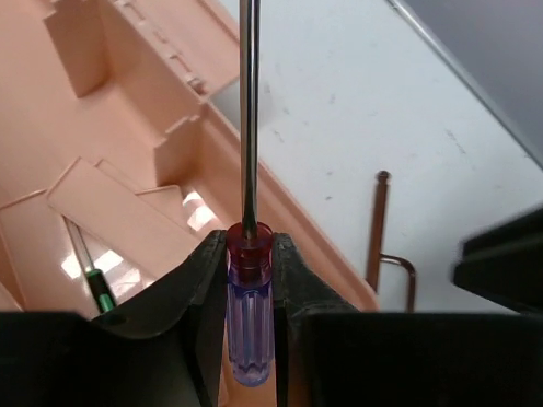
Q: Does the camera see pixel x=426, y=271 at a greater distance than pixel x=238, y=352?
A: yes
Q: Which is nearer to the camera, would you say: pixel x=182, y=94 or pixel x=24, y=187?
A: pixel x=182, y=94
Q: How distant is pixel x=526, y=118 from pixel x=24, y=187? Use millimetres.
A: about 478mm
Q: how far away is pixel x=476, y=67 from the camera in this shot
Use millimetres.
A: about 458mm
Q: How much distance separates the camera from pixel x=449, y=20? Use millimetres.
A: about 448mm
